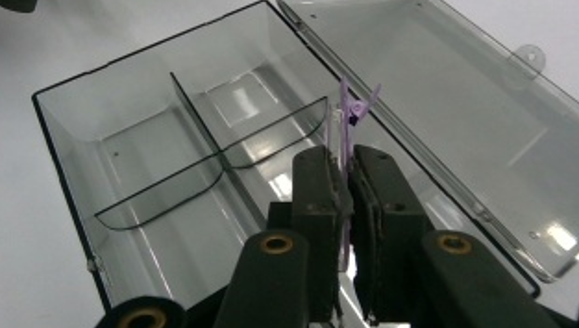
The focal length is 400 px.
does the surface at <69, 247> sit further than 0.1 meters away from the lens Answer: yes
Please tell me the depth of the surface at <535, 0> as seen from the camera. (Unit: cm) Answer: It's about 26.8 centimeters away.
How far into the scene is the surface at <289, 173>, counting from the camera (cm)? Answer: Estimated at 20.4 centimeters.
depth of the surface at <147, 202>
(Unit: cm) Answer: Approximately 19.7 centimeters.
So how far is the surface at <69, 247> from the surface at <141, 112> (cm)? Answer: Around 7.7 centimeters.
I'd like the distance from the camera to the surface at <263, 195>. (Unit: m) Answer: Roughly 0.198 meters.
